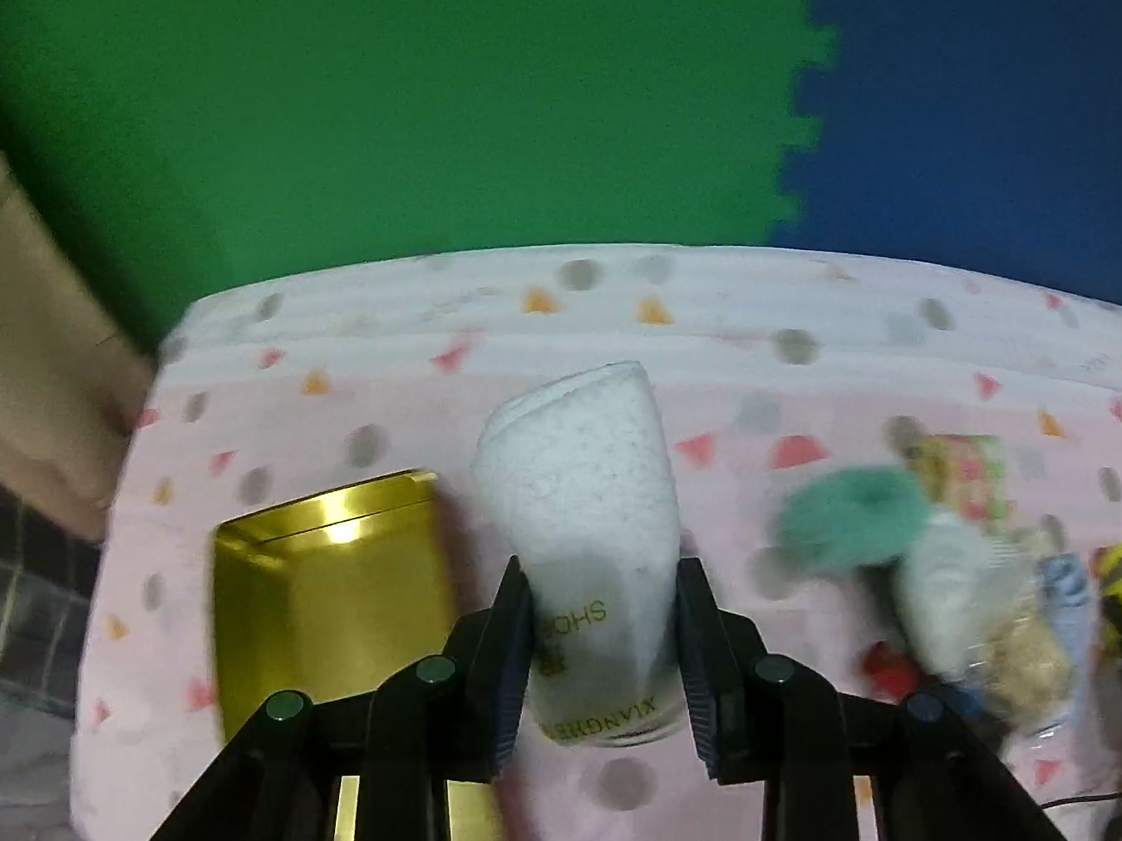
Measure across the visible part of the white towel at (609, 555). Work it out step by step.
Physical size: about 3.5 cm
Edges: (527, 576), (679, 538)
Size in the image = sqrt((679 - 527)^2 + (576 - 538)^2) = 157 px
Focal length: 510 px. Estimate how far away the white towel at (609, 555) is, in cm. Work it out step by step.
Distance from the camera = focal length * physical size / size in the image = 510 * 3.5 / 157 = 11.4 cm
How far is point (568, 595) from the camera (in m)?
0.10
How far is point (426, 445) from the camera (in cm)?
33.3
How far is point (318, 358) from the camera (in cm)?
37.6
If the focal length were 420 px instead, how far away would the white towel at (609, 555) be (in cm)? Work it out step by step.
Distance from the camera = focal length * physical size / size in the image = 420 * 3.5 / 157 = 9.4 cm
